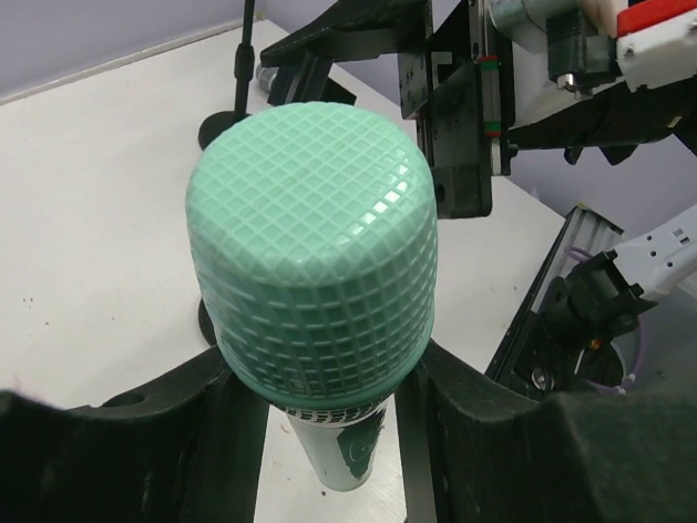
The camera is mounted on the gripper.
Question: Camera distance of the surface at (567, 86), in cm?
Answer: Approximately 12.3cm

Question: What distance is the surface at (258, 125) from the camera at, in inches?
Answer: Approximately 2.8in

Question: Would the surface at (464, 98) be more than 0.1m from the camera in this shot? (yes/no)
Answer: Yes

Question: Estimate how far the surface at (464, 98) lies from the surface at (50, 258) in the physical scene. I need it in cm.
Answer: Approximately 47.6cm

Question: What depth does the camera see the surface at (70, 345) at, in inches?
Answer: Approximately 16.6in

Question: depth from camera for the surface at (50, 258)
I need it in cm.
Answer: Approximately 46.8cm

